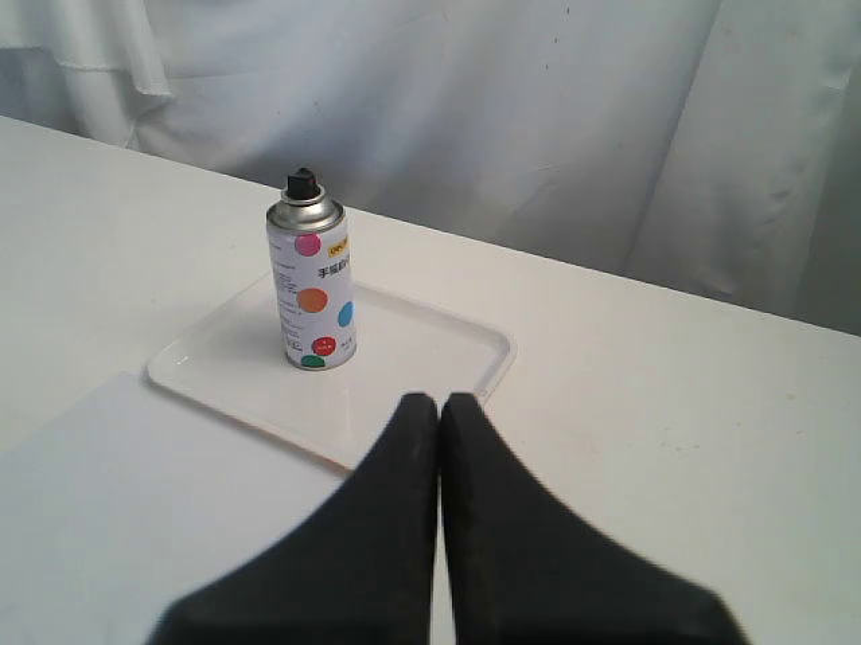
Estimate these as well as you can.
Q: For the next grasp on the paper seen at <120, 511>, shift left or shift right?
A: left
Q: How deep is the spray can seen at <311, 290> relative to the fingertips, in the gripper's pointing direction? Report lengths in cm.
A: 35.8 cm
Q: L/R offset to the spray can seen at <311, 290> from the tips? Report lengths in cm.
A: 8.4 cm to the left
Q: How far into the scene is the paper seen at <120, 511>, counting from the camera? Report lengths in cm.
A: 43.1 cm
